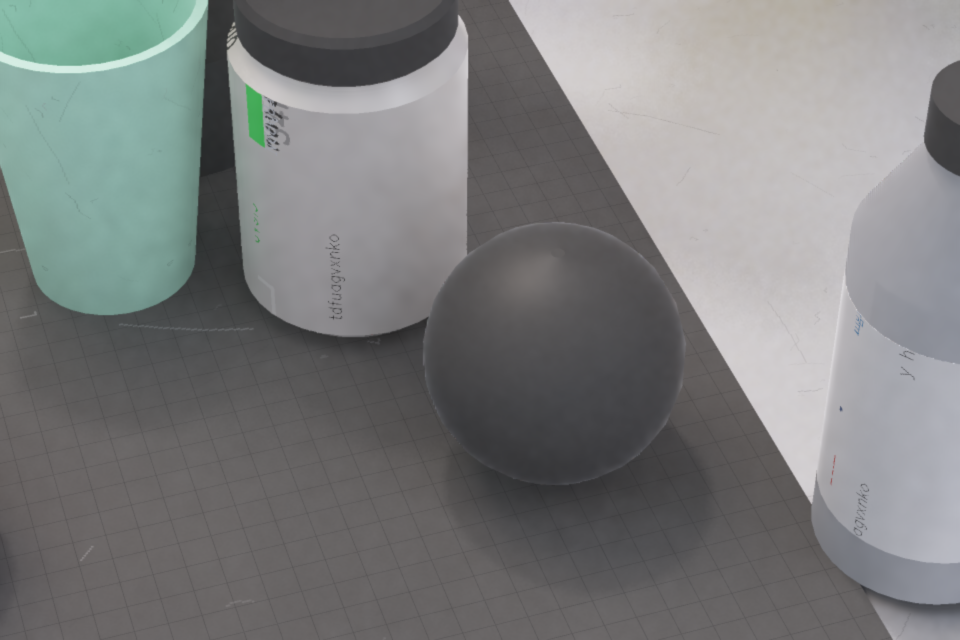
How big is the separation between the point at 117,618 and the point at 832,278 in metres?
0.231

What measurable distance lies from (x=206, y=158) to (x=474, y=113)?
8.6cm

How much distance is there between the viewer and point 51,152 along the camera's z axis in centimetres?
63.3

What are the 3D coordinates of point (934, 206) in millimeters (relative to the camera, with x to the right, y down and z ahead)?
(101, -25, 538)

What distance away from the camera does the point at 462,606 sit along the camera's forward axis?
1.965ft

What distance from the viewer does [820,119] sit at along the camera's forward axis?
0.752 meters

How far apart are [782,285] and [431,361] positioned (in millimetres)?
132

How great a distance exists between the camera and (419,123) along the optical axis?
0.624 m

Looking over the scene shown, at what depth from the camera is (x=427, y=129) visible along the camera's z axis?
627 millimetres

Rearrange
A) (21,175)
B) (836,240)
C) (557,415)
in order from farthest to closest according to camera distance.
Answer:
(836,240) → (21,175) → (557,415)

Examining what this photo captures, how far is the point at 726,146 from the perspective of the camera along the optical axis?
0.741 metres

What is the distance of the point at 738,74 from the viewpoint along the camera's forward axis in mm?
769

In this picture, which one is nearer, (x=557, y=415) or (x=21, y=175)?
(x=557, y=415)

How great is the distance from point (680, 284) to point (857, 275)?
0.140 m

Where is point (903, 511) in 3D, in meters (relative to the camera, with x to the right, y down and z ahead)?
(0.101, 0.046, 0.582)

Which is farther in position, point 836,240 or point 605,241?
point 836,240

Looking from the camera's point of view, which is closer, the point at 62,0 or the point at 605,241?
the point at 605,241

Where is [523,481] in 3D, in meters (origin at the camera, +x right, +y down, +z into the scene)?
(0.011, 0.042, 0.631)

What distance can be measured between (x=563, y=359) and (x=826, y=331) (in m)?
0.121

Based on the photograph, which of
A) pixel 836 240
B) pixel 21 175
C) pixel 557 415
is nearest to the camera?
pixel 557 415

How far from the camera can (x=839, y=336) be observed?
0.577m

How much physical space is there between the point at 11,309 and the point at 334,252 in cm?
10.0

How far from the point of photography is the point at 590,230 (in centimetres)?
60.9
